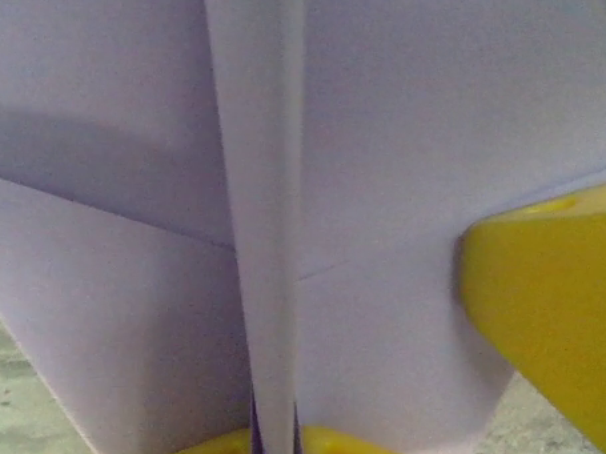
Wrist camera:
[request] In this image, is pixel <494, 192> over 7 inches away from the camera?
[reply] no
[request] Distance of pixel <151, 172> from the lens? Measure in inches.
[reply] 3.1 inches
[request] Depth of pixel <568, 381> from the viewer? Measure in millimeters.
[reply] 66 millimeters
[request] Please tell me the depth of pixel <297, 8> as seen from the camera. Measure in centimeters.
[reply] 8.3 centimeters
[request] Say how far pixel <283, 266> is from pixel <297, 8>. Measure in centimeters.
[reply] 4.1 centimeters
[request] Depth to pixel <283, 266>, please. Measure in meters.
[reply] 0.087 meters
